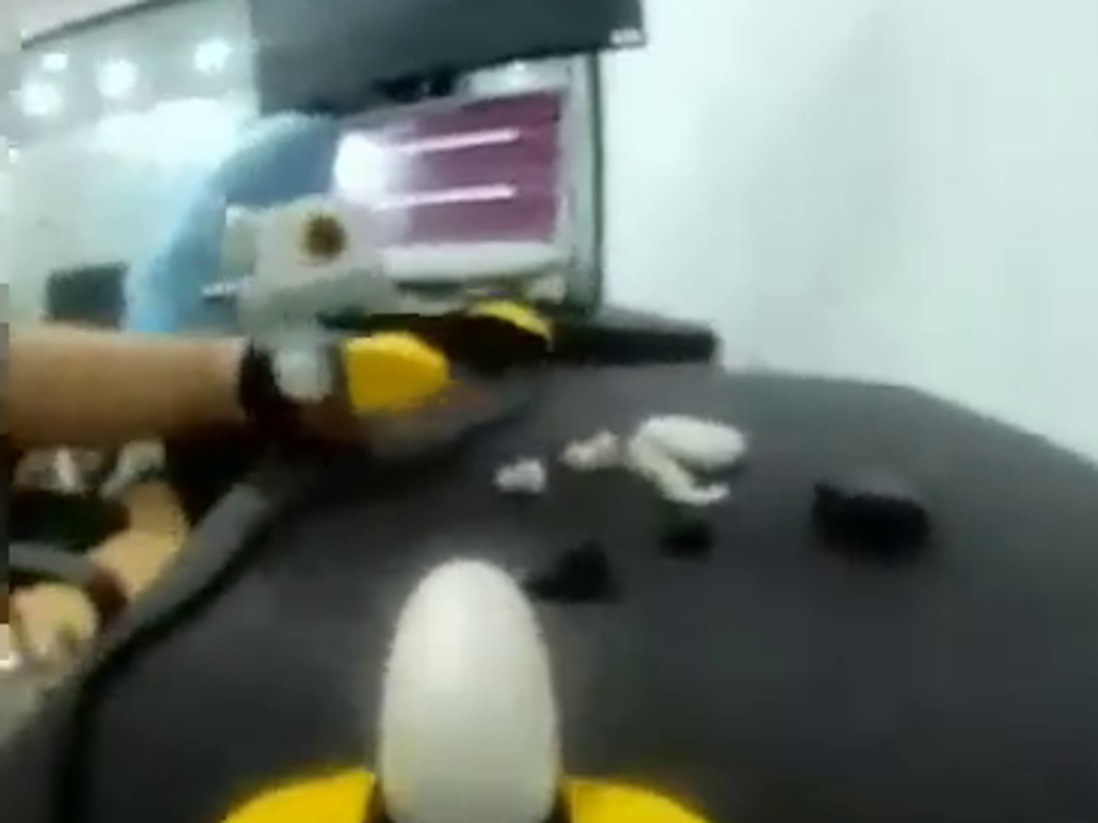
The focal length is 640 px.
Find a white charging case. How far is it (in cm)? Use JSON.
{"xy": [472, 712], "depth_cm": 8.8}
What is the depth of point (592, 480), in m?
0.32
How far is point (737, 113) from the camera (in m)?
1.09
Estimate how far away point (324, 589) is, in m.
0.21
